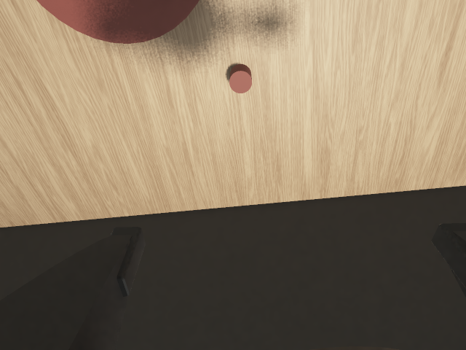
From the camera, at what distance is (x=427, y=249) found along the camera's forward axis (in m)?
0.394

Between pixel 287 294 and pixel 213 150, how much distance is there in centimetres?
22.0

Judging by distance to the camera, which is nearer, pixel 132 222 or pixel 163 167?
pixel 163 167

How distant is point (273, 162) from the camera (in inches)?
17.99

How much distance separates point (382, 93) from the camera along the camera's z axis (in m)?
0.391

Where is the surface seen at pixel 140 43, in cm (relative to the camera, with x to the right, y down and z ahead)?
(-11.1, -15.7, 36.1)

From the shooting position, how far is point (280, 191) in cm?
48.9

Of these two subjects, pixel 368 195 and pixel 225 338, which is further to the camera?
pixel 368 195

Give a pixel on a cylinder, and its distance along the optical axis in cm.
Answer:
(240, 79), 35.5 cm

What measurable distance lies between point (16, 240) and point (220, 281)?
381mm

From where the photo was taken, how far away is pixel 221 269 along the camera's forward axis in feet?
1.356

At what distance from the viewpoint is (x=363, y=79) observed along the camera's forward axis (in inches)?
14.97

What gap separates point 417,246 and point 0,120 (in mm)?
597

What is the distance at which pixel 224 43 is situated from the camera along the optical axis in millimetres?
359

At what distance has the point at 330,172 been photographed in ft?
1.526

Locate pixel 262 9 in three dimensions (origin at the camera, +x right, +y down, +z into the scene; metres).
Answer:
(0.033, -0.185, 0.337)

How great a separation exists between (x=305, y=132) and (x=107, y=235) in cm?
35.8

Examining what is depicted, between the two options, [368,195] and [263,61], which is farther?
[368,195]
